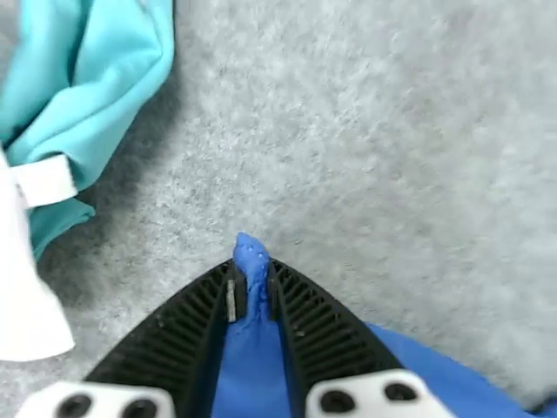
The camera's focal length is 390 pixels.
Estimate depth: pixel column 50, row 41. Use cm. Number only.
13.4

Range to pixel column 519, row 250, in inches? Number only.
8.3

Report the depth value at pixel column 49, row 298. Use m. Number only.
0.129

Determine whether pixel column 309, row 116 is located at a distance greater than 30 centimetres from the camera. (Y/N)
N

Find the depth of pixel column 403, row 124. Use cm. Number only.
19.1

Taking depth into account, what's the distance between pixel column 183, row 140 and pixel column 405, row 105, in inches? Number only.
4.2

